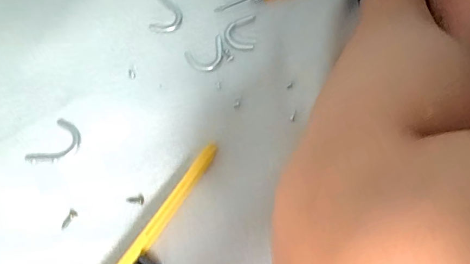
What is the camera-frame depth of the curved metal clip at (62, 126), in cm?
30.5
